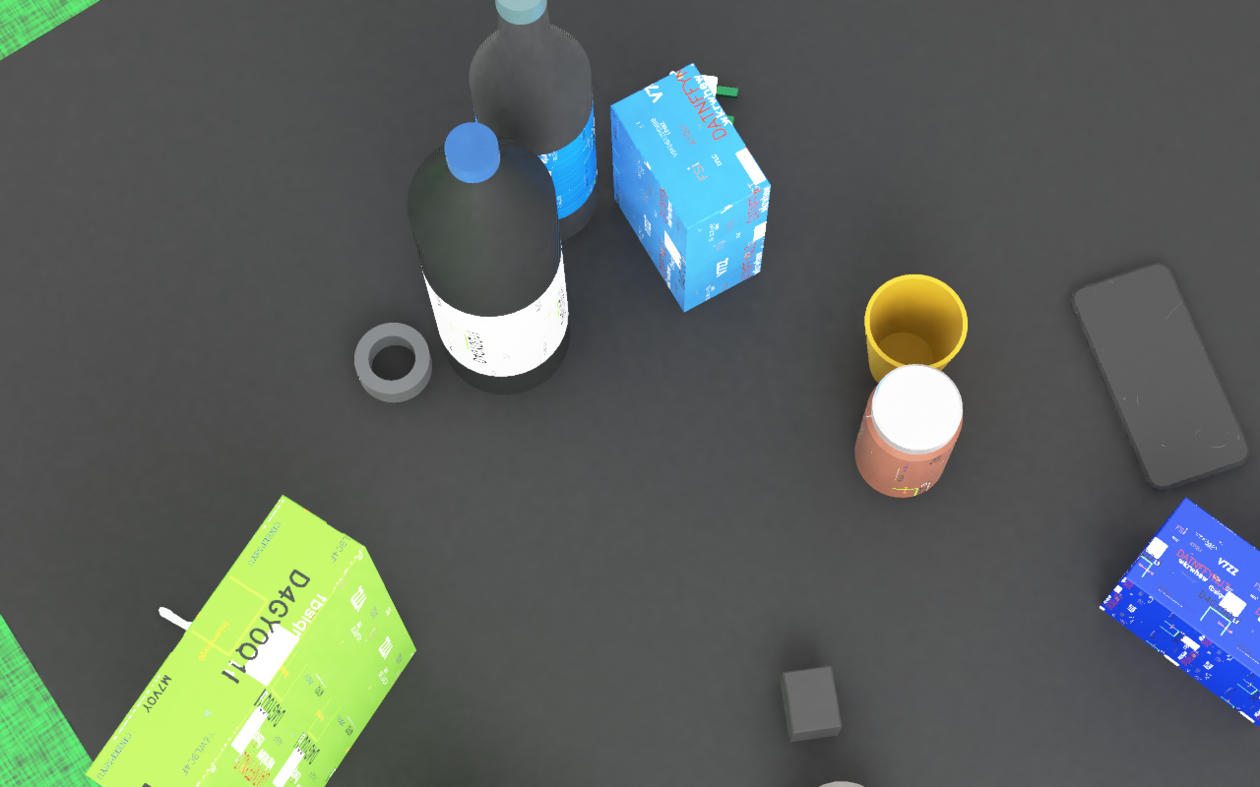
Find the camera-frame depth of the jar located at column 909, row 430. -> About 1.41 m.
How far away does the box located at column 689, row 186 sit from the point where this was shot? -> Roughly 1.42 m.
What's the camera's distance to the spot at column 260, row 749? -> 1.26 m, roughly.
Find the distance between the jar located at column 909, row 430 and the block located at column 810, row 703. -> Best guess: 0.19 m.
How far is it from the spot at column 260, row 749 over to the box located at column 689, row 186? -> Roughly 0.44 m.
